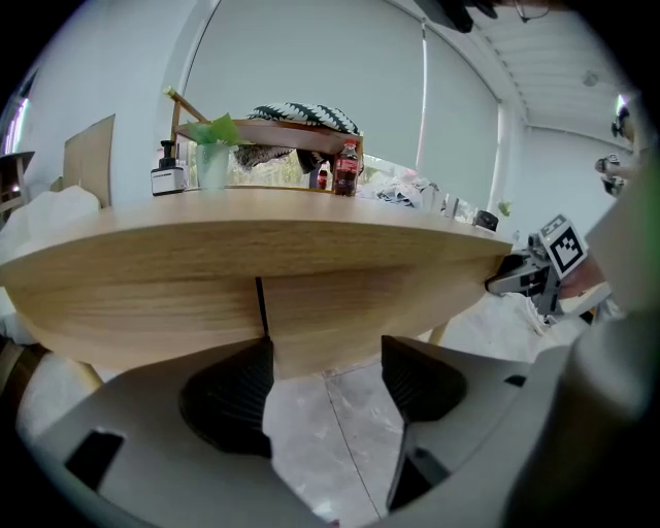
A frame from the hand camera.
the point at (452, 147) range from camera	1.116 m
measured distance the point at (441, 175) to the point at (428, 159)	0.252 m
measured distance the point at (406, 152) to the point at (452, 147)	0.674 m
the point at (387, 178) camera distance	1.268 m
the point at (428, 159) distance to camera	1.106 m
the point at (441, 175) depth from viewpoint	1.216 m
